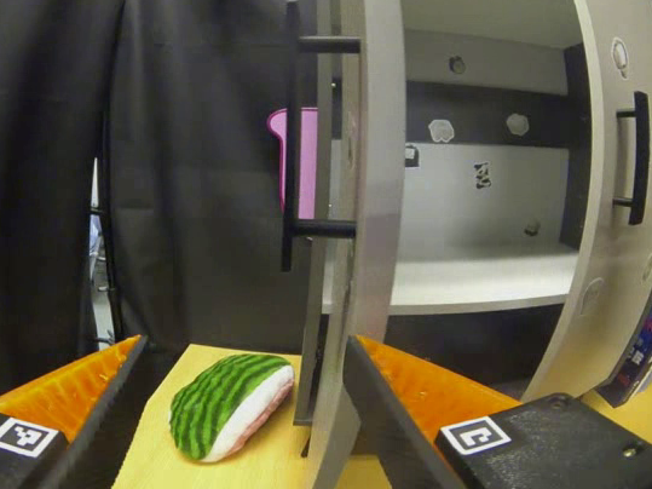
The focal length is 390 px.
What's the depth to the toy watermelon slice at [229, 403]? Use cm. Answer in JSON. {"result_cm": 52.7}
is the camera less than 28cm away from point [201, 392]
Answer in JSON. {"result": false}
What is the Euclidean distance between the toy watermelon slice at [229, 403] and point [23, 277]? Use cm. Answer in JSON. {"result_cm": 43.8}
